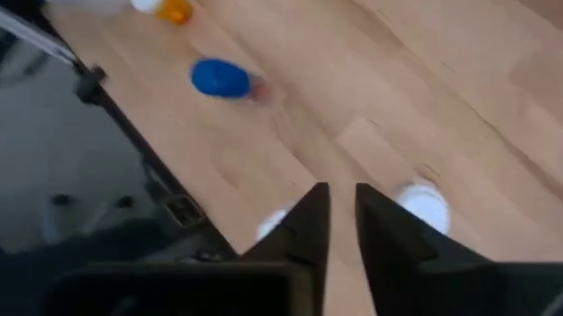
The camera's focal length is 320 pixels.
Question: How far am I from the white cap at (424, 205), measured at the fingertips?
[A] 15.2 in
[B] 3.6 in
[C] 7.3 in
[D] 31.4 in
Answer: [C]

